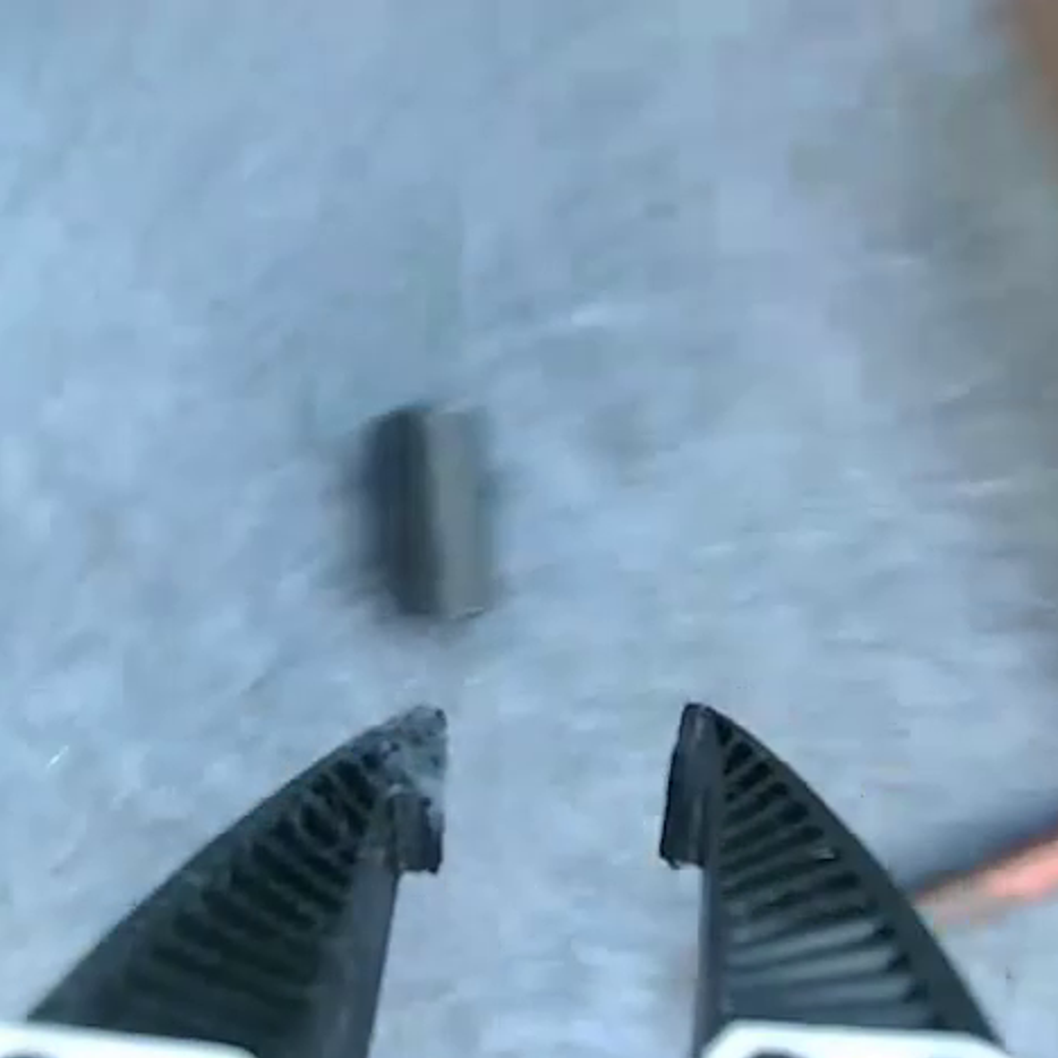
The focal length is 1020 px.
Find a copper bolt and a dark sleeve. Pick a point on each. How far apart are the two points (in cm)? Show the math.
Copper bolt: at (1034, 864), depth ≈ 17.0 cm
Dark sleeve: at (433, 508), depth ≈ 16.0 cm
Difference across the image ≈ 11.5 cm
Depth difference = 17.0 − 16.0 = 1.0 cm
Straight-line distance = √(difference across the image² + depth difference²) = √(11.5² + 1.0²) = 11.5 cm
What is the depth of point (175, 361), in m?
0.175
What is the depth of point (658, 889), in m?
0.176
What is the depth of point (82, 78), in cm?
17.6
